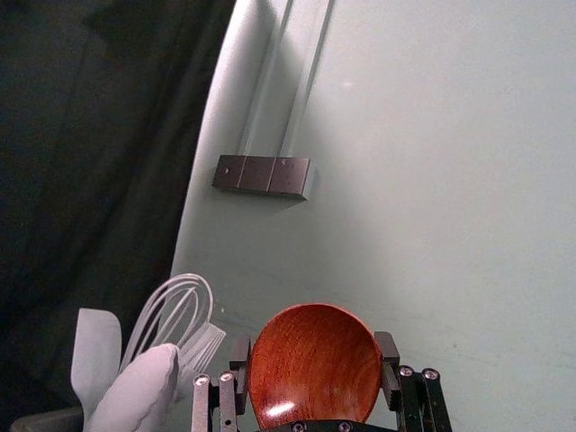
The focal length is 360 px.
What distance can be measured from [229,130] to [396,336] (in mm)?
657

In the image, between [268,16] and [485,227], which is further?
[268,16]

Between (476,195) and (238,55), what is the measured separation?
73.0 cm

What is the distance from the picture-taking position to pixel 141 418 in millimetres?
192

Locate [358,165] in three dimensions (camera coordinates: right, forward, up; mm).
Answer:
(156, 775, 113)

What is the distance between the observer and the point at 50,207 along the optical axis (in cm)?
72.7

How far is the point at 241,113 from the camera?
3.160 ft

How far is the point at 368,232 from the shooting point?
724 mm

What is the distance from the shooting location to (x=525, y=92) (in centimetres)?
65.7

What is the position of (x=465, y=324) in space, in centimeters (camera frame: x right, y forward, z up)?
(30.5, 60.2, -18.4)

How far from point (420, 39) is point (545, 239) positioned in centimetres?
49.9

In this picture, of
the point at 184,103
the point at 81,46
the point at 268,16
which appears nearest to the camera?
the point at 81,46

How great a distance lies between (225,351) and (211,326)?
1.990 ft

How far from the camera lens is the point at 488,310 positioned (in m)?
0.592

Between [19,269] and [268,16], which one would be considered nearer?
[19,269]

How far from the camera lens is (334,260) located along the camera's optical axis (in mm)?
742

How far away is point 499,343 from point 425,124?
432 mm

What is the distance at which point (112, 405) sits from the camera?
198mm

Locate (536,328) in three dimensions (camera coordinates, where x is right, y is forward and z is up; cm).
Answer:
(39.5, 55.6, -17.7)

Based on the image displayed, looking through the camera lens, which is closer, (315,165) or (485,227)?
(485,227)

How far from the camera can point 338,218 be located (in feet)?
2.498

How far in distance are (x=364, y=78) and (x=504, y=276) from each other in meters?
0.518

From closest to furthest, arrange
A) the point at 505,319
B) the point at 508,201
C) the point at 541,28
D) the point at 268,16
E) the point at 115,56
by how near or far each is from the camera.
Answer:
the point at 505,319 → the point at 508,201 → the point at 541,28 → the point at 115,56 → the point at 268,16
